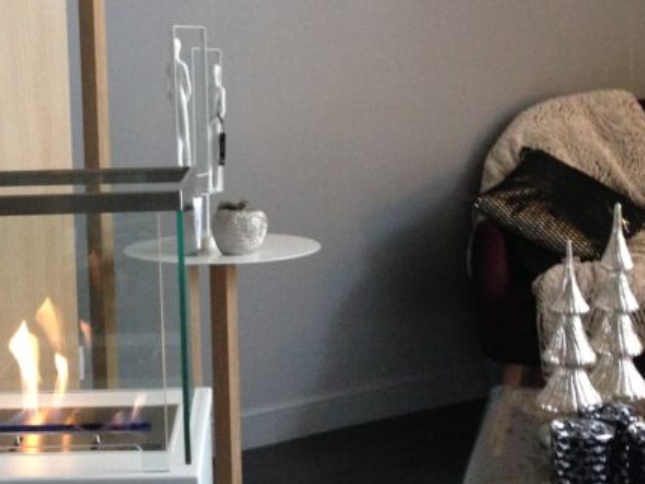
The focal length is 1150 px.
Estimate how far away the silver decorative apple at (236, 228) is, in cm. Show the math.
Endpoints: (211, 228), (268, 228)
True span ≈ 11.8 cm
Span in pixels = 268 - 211 = 57 px
Depth = focal length × true span / span in pixels = 1150 × 11.8 / 57 = 238.1 cm
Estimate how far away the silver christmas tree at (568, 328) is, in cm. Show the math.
Endpoints: (567, 243), (587, 411)
True span ≈ 25.2 cm
Span in pixels = √((587 - 567)² + (411 - 243)²) = 169 px
Depth = focal length × true span / span in pixels = 1150 × 25.2 / 169 = 171.5 cm
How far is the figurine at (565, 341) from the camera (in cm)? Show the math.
Endpoints: (568, 244), (589, 411)
True span ≈ 25.2 cm
Span in pixels = √((589 - 568)² + (411 - 244)²) = 168 px
Depth = focal length × true span / span in pixels = 1150 × 25.2 / 168 = 172.5 cm
